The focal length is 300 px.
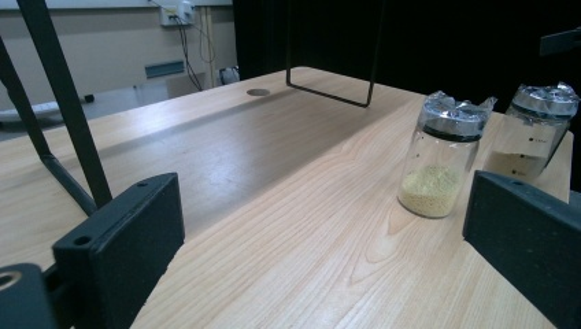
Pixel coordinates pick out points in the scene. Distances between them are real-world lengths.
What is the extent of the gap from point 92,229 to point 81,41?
5.653 feet

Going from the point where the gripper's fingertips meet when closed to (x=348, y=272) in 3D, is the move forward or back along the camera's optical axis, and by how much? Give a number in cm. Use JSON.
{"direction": "forward", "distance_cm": 16.6}

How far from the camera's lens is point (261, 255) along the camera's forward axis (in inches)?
11.62

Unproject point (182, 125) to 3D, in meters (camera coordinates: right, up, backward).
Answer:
(-0.207, 0.076, -0.571)

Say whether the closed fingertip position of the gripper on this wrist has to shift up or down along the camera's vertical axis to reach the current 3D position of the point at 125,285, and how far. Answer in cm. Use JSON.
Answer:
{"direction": "down", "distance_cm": 1.9}

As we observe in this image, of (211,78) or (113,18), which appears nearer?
(113,18)

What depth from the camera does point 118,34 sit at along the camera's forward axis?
1472mm

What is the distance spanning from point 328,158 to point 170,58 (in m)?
1.560

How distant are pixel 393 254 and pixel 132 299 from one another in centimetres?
27.8

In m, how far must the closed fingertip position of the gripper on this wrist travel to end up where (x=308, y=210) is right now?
0.249

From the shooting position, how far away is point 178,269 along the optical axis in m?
0.276

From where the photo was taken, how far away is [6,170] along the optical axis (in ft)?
1.328

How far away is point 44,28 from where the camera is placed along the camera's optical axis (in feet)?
0.669

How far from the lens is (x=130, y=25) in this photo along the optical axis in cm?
148.9

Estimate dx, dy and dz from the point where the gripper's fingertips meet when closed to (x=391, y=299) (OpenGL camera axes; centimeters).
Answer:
(7.7, -10.8, -14.1)

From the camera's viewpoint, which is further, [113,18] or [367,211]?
[113,18]

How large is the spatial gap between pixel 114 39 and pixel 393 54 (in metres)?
1.330

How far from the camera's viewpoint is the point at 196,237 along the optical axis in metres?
0.313

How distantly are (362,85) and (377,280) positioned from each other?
2.224 feet

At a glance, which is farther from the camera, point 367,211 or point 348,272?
point 367,211

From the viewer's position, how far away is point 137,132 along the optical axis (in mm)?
536

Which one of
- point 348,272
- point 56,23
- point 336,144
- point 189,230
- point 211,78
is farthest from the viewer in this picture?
point 211,78

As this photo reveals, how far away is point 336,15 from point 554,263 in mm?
1414

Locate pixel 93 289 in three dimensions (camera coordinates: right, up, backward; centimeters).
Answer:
(-3.9, -2.5, -5.9)

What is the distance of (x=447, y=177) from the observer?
32.1 centimetres

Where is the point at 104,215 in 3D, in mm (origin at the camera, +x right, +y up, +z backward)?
(-43, -12, -68)

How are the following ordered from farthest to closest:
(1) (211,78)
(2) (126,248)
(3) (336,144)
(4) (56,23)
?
(1) (211,78), (4) (56,23), (3) (336,144), (2) (126,248)
